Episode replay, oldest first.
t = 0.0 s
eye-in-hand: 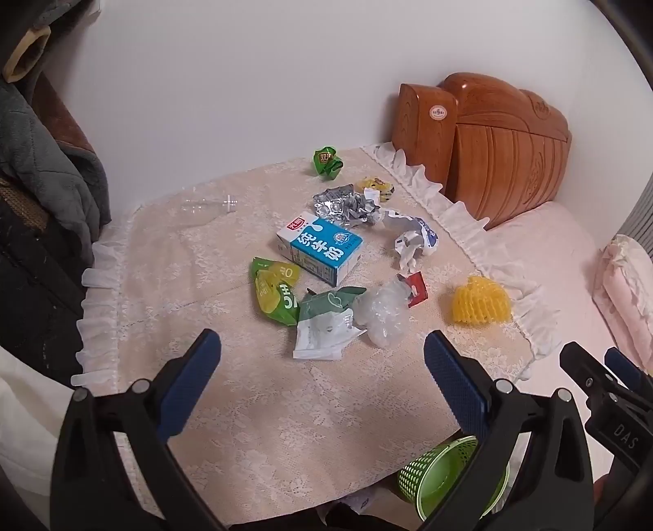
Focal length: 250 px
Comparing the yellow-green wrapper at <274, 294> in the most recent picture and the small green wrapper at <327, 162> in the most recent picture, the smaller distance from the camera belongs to the yellow-green wrapper.
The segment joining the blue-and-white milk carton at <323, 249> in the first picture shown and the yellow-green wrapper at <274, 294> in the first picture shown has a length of 0.08 meters.
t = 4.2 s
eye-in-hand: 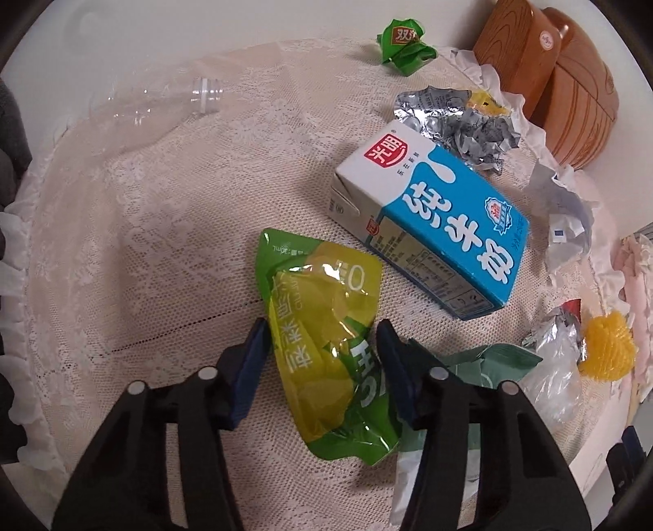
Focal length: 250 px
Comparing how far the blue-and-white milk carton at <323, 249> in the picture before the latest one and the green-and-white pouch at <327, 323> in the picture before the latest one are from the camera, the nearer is the green-and-white pouch.
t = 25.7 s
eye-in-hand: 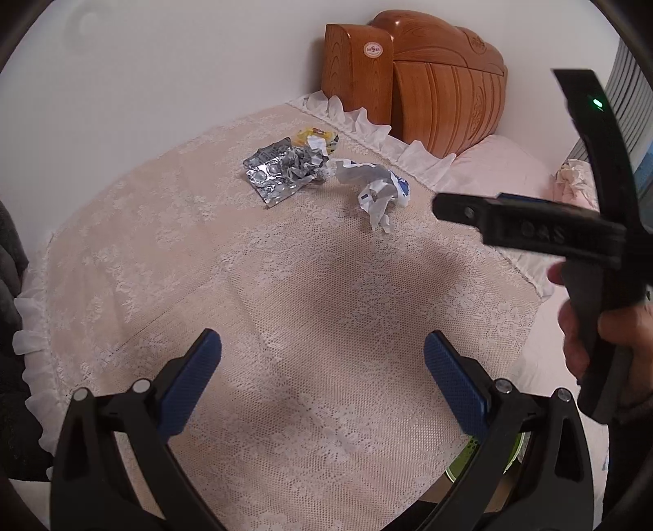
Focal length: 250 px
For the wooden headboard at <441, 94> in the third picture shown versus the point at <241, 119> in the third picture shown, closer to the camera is the point at <241, 119> in the third picture shown.
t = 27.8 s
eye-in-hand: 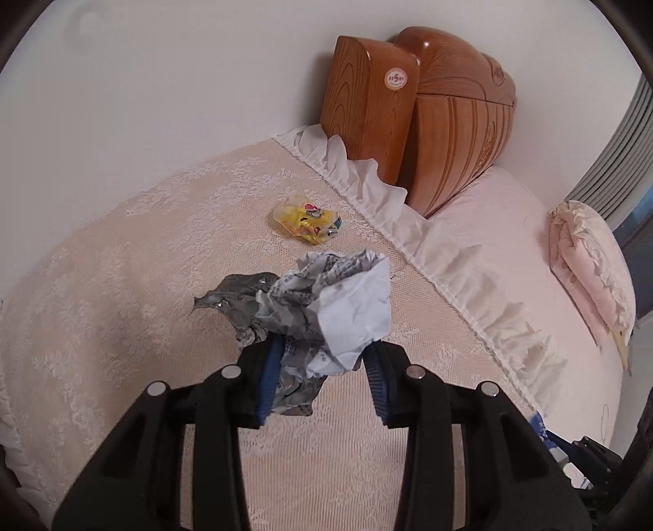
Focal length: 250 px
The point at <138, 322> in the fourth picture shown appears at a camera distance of 0.19 meters.
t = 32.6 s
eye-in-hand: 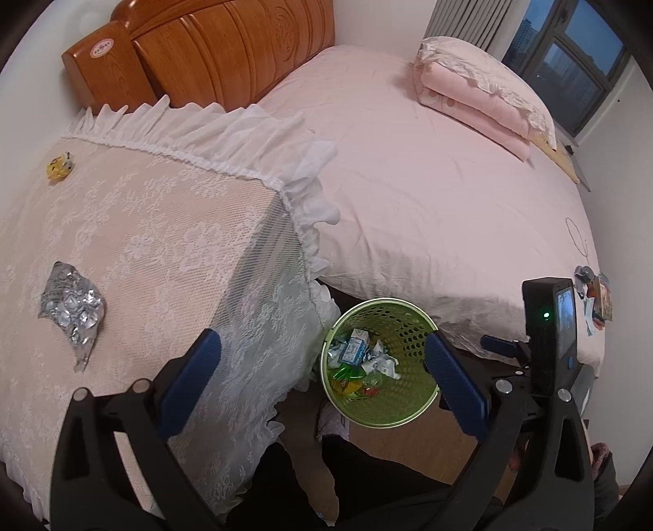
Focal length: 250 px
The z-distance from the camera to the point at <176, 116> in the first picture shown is 0.37 meters.
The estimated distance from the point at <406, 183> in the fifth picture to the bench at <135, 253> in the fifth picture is 0.68 meters.
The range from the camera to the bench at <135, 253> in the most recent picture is 0.19 meters.
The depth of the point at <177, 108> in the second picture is 0.17 meters.
